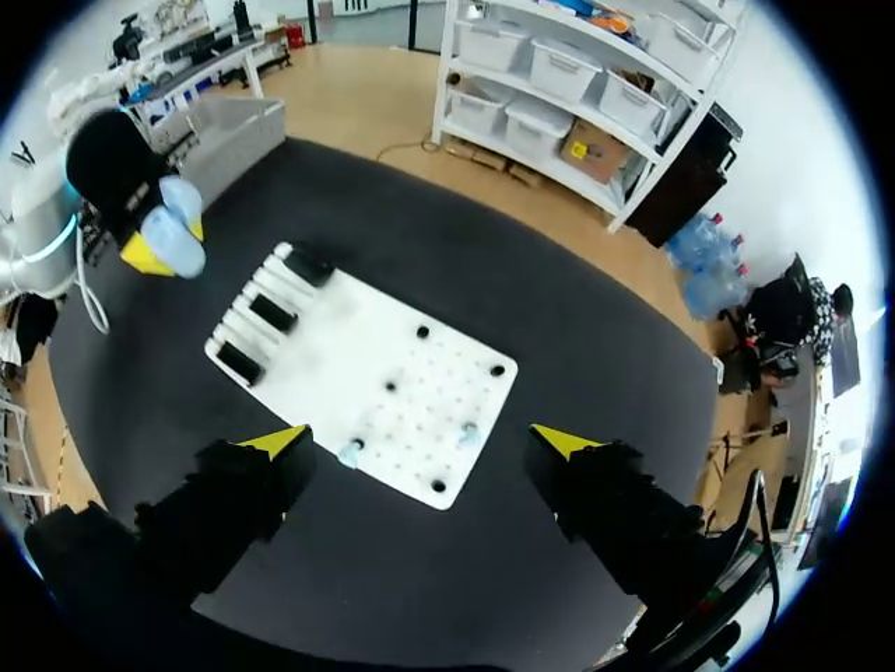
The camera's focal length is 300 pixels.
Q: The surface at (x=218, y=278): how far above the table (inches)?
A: about 0.0 inches
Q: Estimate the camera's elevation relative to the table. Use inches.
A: about 10.8 inches
